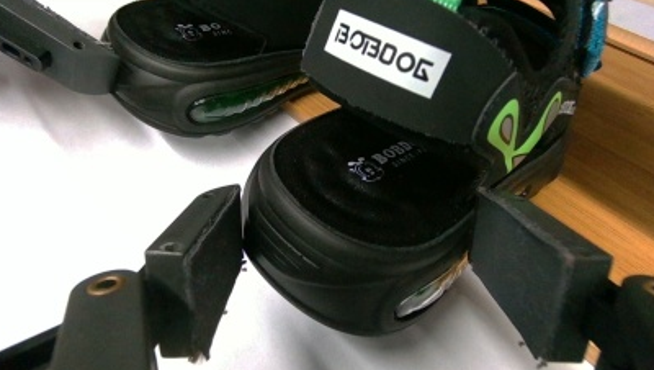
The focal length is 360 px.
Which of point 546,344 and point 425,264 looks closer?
point 546,344

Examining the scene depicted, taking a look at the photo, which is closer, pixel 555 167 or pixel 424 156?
pixel 424 156

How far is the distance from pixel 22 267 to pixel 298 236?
0.130m

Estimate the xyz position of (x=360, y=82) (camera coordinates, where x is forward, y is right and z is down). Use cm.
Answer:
(9.0, 0.8, -2.6)

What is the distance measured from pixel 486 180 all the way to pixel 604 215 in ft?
0.280

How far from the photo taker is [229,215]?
0.276ft

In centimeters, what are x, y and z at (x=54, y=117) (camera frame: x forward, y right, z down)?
(18.7, -14.7, -3.7)

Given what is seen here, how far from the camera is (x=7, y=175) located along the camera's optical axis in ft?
0.534

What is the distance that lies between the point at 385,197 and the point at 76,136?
173 mm

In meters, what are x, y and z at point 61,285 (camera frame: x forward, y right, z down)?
(0.134, -0.103, 0.039)

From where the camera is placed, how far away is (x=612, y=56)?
23.4 centimetres

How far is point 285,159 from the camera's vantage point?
0.298 ft

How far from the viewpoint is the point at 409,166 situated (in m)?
0.095

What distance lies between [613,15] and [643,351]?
0.325 m

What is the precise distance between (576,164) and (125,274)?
197mm

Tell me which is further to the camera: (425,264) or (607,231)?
(607,231)

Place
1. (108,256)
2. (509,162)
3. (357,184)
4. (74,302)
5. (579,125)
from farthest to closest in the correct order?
(579,125)
(108,256)
(509,162)
(357,184)
(74,302)

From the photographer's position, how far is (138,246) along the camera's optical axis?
0.145 m

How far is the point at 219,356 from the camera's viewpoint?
0.122 metres

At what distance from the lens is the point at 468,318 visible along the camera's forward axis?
0.439 feet

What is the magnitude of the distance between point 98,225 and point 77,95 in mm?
93

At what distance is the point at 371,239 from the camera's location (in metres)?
0.082

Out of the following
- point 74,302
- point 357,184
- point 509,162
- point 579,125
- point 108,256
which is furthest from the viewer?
point 579,125
